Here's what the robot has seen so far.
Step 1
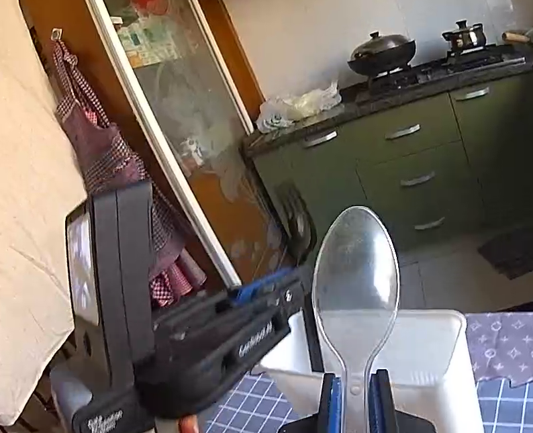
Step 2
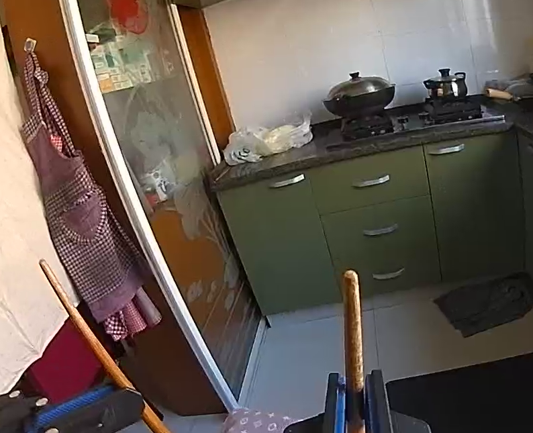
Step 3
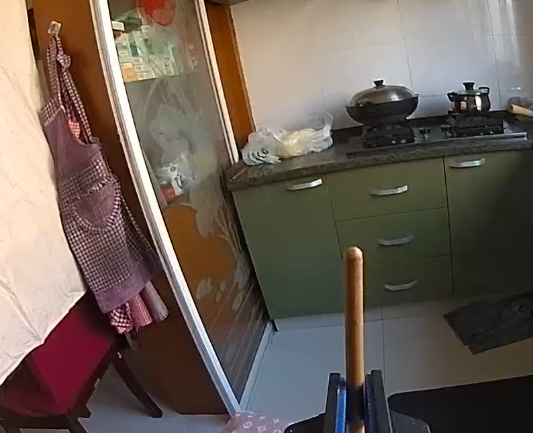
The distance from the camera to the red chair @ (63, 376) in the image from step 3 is 1.20 m.
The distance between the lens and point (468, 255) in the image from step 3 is 1.62 m.
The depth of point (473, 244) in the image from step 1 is 1.76 m.
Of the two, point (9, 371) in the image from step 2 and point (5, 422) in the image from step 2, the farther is point (9, 371) in the image from step 2.
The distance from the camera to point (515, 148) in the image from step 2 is 1.44 m.
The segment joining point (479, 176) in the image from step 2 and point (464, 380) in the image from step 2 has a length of 0.82 m.
